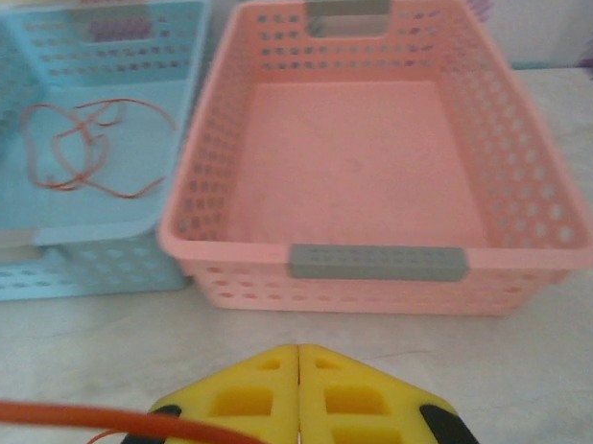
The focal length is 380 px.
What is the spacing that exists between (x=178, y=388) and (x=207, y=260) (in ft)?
0.309

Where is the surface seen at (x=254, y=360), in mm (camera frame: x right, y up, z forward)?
(-9, -30, 81)

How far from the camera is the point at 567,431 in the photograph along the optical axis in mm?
196

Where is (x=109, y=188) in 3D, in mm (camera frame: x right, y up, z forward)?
(-158, 28, 317)

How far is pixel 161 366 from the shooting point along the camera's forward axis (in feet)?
0.736

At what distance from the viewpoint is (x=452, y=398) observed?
208mm

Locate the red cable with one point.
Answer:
[86,413]

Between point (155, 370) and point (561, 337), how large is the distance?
0.245 metres

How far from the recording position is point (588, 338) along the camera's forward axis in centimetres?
22.6

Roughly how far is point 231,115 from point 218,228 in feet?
0.334

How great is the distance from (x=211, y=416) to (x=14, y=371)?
23.4 centimetres

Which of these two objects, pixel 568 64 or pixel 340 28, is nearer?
pixel 340 28

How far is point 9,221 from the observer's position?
0.299m

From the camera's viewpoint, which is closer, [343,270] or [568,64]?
[343,270]

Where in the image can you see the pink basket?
[230, 245]

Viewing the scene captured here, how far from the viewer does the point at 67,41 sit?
38.2 cm

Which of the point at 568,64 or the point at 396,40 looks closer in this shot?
the point at 396,40

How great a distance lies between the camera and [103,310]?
0.249 meters

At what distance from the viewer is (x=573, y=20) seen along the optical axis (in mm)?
409
